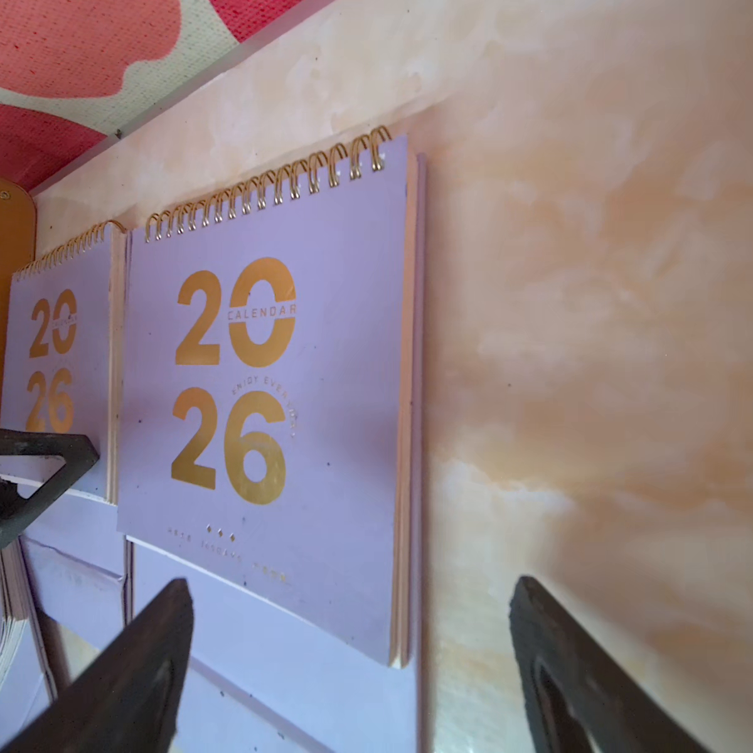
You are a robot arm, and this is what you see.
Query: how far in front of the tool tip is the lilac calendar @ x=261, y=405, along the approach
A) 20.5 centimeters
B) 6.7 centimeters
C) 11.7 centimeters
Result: B
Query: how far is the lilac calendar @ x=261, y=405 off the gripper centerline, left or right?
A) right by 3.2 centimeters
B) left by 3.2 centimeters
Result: B
